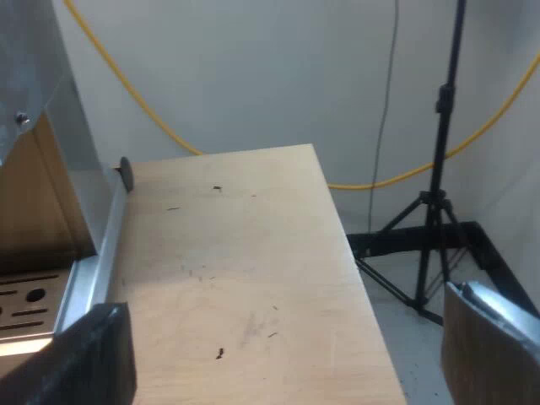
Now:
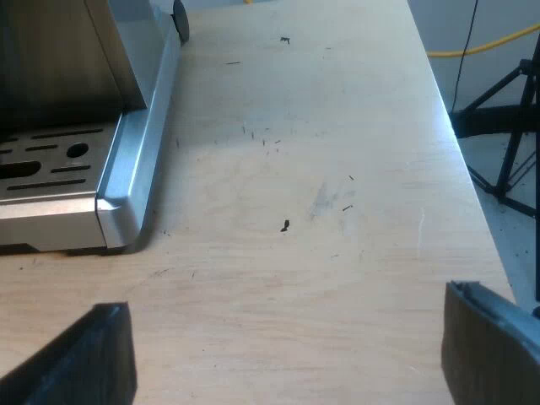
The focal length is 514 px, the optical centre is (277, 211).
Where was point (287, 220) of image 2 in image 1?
[221, 348]
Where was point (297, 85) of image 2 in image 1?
[228, 227]
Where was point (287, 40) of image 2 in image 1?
[219, 189]
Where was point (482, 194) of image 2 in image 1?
[403, 307]
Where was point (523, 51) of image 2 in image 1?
[421, 185]
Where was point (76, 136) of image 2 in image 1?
[34, 282]
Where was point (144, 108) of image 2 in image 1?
[95, 254]
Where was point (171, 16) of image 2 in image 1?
[118, 170]
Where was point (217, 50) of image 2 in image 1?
[158, 197]
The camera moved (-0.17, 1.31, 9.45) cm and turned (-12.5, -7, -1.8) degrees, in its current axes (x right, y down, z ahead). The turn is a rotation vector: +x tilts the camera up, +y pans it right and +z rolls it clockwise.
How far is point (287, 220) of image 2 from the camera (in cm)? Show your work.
In image 1: (221, 348)
Lens distortion: small
With the camera's turn undone = (221, 348) rotated by (12.5, 7, 1.8) degrees = (283, 231)
Parallax in y = 231 - 220 = 11 px
Pixels from centre = 231 - 211 = 20 px
Depth = (focal length × move down - pixels from centre × move ahead) / parallax = (514 × 1.31 - 20 × 9.45) / 11 = (673.34 - 189) / 11 = 484.34 / 11 = 44.0 cm
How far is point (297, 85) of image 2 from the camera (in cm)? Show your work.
In image 1: (228, 227)
Lens distortion: small
With the camera's turn undone = (228, 227) rotated by (12.5, 7, 1.8) degrees = (292, 113)
Parallax in y = 113 - 85 = 28 px
Pixels from centre = 113 - 211 = -98 px
Depth = (focal length × move down - pixels from centre × move ahead) / parallax = (514 × 1.31 - (-98) × 9.45) / 28 = (673.34 - (-926.1)) / 28 = 1599.44 / 28 = 57.1 cm
